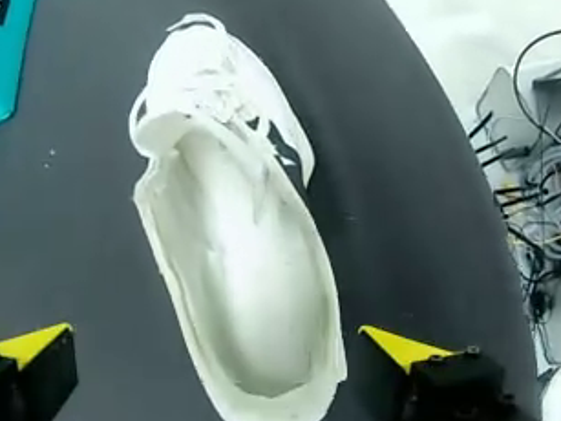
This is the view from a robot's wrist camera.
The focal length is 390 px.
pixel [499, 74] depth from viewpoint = 0.850 meters
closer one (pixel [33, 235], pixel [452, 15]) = Pixel [33, 235]
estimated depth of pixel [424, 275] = 0.261 meters
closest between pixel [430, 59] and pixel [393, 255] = Pixel [393, 255]
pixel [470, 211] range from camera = 0.274 meters
